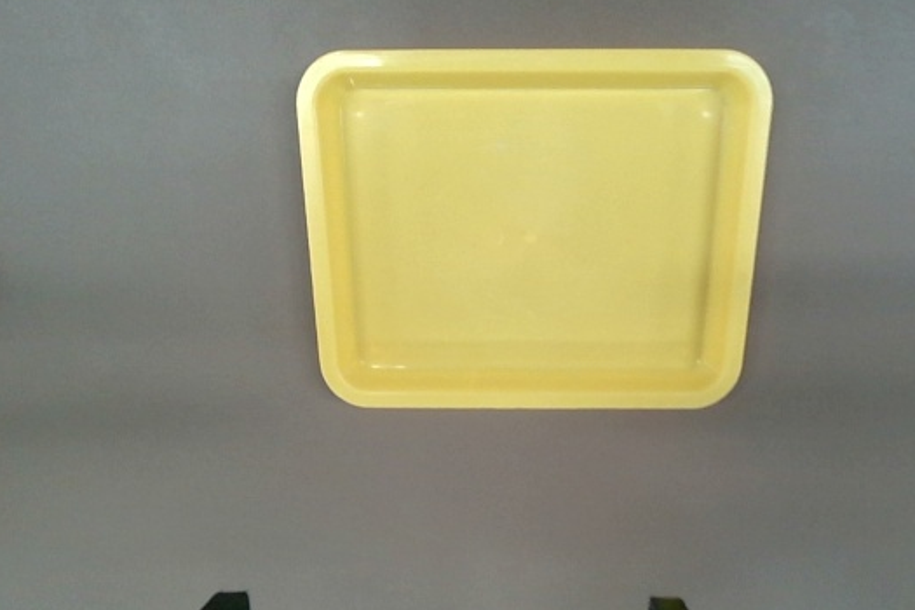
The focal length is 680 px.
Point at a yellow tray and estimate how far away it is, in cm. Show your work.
Position in the image: (532, 398)
Edges: (307, 229), (759, 229)
Apparent size = 759 - 307 = 452 px
True size ~ 33.5 cm
Depth = focal length * true size / apparent size = 680 * 33.5 / 452 = 50.4 cm
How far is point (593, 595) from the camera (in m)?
0.630
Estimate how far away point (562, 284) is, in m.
0.537
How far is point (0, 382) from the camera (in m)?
0.574
